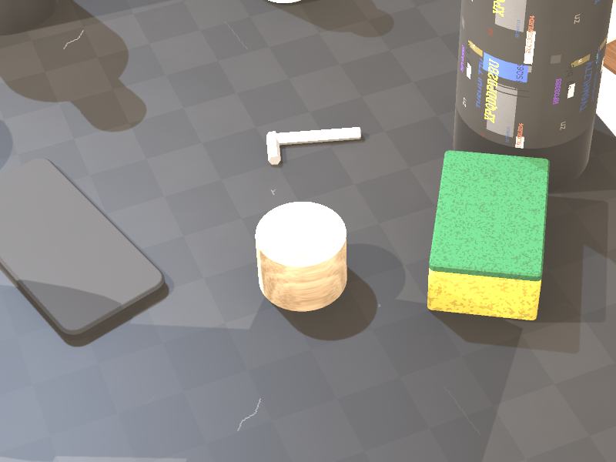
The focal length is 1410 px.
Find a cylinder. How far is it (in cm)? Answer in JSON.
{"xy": [301, 256], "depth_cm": 80.7}
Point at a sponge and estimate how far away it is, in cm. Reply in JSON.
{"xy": [489, 236], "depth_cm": 81.1}
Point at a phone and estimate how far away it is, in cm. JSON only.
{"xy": [69, 252], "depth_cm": 85.6}
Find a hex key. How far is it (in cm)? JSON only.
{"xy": [306, 138], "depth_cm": 92.7}
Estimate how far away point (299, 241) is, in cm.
81.5
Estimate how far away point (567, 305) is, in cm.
82.6
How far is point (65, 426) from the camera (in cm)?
77.6
